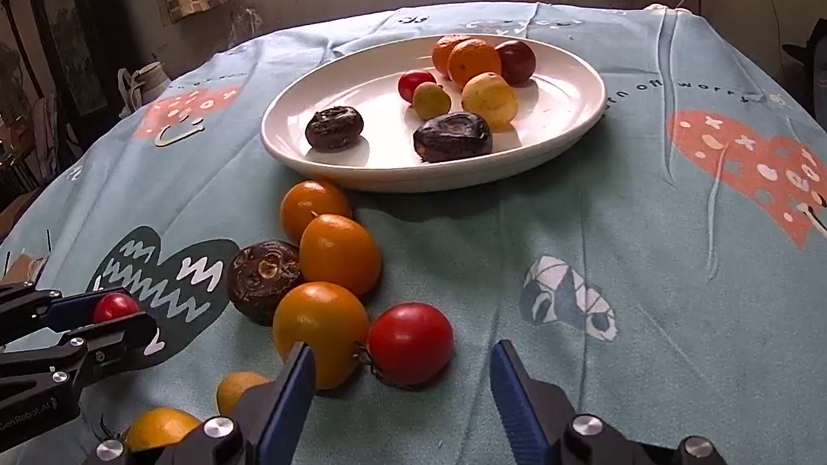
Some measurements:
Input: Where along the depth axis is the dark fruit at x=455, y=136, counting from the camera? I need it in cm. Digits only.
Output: 21.5
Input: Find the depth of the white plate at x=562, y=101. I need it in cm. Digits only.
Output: 26.8
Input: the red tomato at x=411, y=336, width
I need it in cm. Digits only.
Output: 3.1
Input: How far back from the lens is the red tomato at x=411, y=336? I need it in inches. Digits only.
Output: 5.3
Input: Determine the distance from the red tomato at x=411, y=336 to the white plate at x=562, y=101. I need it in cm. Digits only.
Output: 22.7
